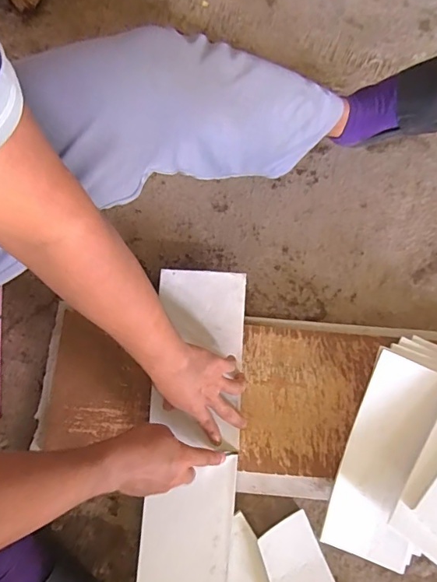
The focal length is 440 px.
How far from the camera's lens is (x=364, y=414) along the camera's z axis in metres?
0.631

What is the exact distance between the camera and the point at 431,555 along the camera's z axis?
0.543 meters

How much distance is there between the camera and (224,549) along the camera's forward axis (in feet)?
2.005

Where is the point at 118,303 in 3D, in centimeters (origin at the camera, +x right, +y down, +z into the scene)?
(-9.8, 1.3, 41.4)

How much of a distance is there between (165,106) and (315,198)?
0.421 m

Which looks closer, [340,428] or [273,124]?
[273,124]

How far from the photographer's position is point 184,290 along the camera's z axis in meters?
0.683

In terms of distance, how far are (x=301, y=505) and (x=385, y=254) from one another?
1.447ft

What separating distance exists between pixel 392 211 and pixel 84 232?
2.036 feet

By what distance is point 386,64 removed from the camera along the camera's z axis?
2.896 feet

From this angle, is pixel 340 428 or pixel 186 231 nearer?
pixel 340 428

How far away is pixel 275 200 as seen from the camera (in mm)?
796

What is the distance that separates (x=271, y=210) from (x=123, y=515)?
1.820 ft

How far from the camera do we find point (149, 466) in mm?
514

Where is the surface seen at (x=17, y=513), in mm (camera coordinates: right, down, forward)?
(-173, 191, 359)

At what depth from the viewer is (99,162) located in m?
0.440

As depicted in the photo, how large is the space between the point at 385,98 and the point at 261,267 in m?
0.325

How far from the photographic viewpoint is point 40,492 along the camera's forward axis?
381 mm

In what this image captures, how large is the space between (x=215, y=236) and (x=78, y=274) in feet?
1.374

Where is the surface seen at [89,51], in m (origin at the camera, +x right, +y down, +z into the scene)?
(-0.121, -0.221, 0.403)

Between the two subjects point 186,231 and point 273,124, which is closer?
point 273,124

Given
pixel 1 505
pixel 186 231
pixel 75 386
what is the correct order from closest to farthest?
pixel 1 505 < pixel 75 386 < pixel 186 231

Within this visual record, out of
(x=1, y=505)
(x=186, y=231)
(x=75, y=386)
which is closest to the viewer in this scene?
(x=1, y=505)
